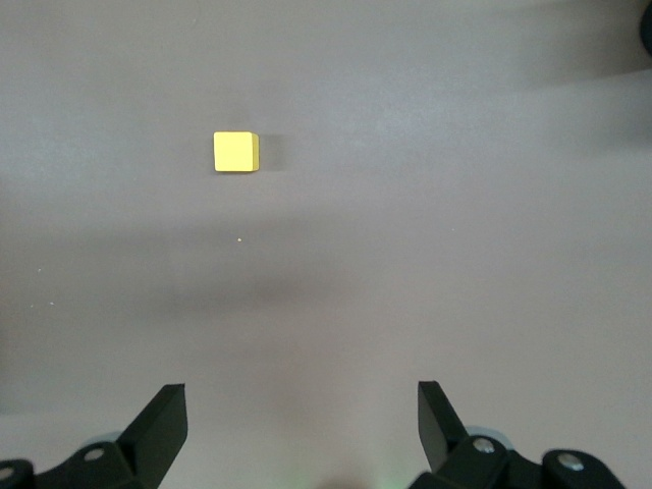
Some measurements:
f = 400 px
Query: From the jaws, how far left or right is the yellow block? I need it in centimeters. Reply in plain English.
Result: From here, 10.3 cm to the left.
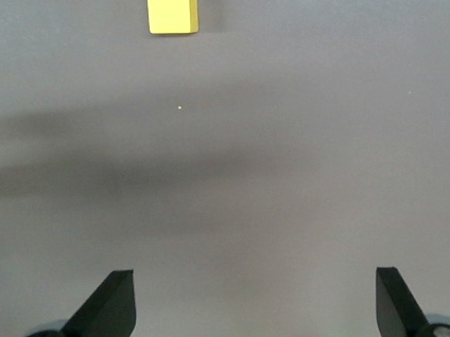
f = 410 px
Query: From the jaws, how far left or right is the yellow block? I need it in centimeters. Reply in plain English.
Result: From here, 11.6 cm to the left.
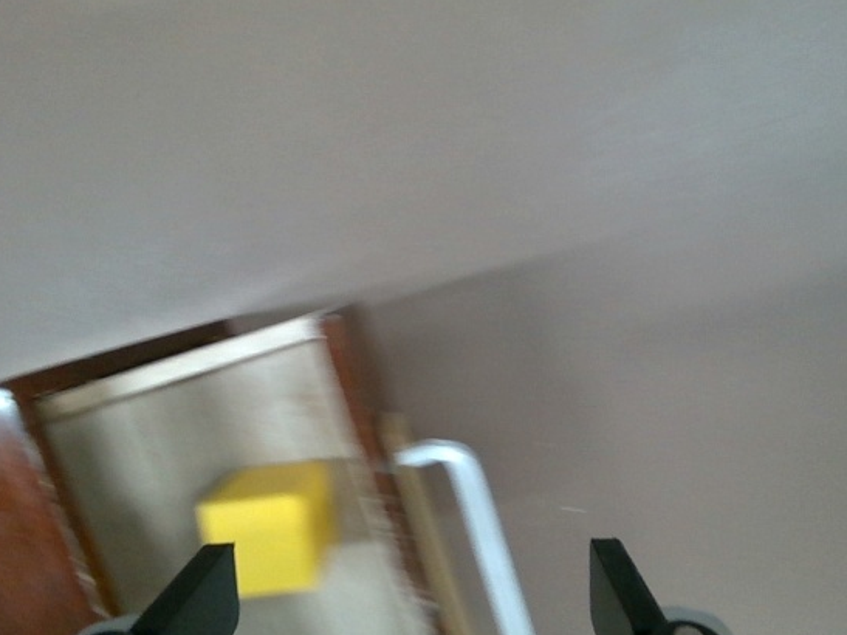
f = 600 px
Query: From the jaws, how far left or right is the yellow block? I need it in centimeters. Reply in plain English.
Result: From here, 7.4 cm to the left.
